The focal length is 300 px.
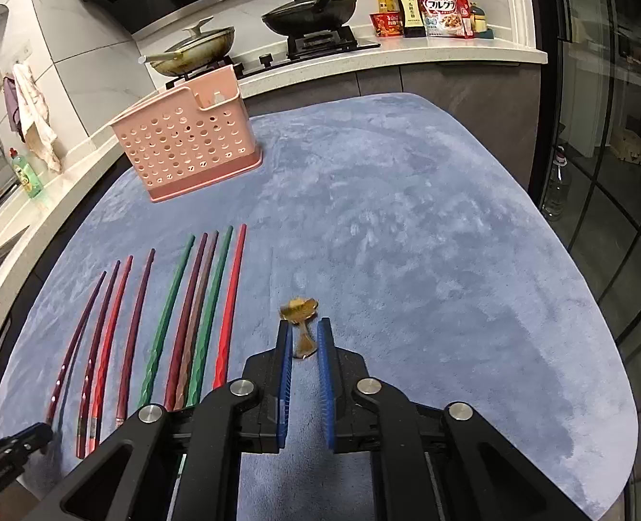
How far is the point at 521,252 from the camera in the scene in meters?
0.20

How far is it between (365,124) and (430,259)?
0.945 ft

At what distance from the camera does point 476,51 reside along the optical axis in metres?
0.58

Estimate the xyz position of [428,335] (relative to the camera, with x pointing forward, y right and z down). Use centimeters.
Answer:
(18.1, 7.1, 4.9)

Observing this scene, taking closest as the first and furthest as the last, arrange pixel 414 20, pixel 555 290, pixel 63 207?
1. pixel 555 290
2. pixel 63 207
3. pixel 414 20

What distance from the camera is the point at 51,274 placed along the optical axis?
350 millimetres

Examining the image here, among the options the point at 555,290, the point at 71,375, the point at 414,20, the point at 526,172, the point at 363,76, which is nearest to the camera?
the point at 555,290

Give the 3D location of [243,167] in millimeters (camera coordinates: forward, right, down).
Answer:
(393, -107, -130)

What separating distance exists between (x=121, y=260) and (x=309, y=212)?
246 mm

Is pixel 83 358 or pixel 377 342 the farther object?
pixel 83 358

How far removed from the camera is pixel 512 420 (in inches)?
5.05

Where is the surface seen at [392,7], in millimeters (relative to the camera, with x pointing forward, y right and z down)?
(874, 317, -1047)

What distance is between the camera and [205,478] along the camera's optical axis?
0.148 ft

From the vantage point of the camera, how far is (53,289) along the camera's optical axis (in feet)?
1.03

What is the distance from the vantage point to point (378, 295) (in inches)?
8.31

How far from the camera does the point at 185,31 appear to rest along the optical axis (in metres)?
0.91

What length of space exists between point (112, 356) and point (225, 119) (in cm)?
30.6

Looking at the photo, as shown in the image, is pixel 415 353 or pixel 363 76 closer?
pixel 415 353

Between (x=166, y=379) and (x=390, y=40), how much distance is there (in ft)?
3.55

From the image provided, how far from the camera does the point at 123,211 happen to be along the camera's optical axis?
0.41 metres

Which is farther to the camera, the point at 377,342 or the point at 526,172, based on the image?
the point at 526,172

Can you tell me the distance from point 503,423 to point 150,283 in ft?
1.07

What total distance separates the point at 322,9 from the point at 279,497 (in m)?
1.00
